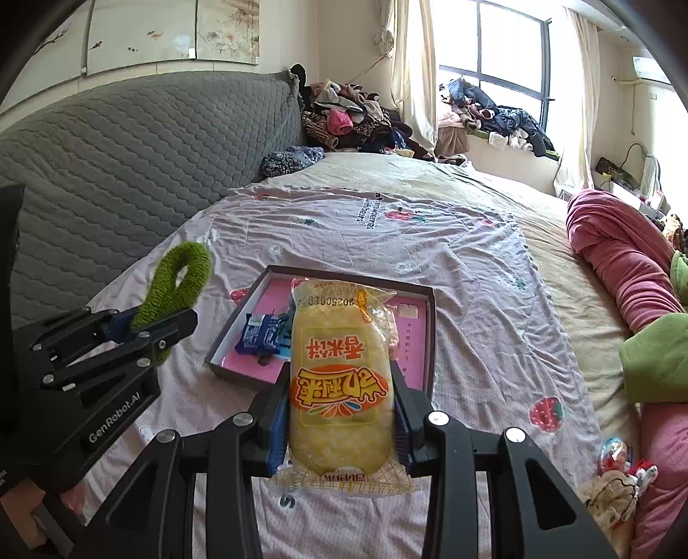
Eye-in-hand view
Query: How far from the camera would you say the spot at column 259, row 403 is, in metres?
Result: 0.084
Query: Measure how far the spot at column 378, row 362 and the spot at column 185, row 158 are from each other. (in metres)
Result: 0.995
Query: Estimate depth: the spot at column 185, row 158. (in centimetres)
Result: 71.9
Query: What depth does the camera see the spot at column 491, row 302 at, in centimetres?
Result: 43.8
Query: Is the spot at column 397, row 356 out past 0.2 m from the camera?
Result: Yes
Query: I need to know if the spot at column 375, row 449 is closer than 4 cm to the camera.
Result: No
